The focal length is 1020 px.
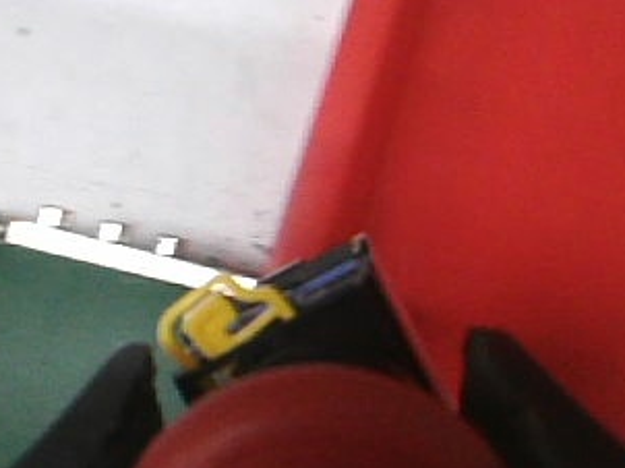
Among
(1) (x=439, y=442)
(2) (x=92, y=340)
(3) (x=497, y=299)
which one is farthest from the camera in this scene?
(3) (x=497, y=299)

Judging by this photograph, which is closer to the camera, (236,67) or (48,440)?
(48,440)

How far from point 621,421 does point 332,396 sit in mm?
225

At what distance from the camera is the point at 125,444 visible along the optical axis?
0.308ft

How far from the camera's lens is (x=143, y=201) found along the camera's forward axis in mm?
292

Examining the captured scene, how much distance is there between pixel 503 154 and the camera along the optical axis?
0.295m

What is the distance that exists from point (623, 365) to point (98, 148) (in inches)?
6.34

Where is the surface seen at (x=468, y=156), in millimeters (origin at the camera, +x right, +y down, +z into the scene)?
(45, -23, 295)

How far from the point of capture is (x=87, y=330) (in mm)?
231

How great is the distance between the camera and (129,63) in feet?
0.968

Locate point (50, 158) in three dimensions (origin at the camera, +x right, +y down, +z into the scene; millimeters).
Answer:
(-76, -22, 293)

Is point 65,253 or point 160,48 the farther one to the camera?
point 160,48

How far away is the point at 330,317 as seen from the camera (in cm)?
12.1

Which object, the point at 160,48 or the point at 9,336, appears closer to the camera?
the point at 9,336

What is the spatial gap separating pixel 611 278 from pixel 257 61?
0.390ft

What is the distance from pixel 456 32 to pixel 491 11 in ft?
0.041

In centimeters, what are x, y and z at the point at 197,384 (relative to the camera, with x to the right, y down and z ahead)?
(-1.3, 1.7, 11.9)

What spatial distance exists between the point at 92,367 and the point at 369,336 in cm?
12.2

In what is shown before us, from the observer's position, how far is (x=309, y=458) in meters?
0.083

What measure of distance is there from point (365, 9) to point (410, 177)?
0.170 feet

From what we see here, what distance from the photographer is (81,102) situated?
294 mm

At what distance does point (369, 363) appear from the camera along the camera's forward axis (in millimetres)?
125

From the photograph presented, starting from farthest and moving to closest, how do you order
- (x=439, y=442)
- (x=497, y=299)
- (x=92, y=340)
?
(x=497, y=299) → (x=92, y=340) → (x=439, y=442)
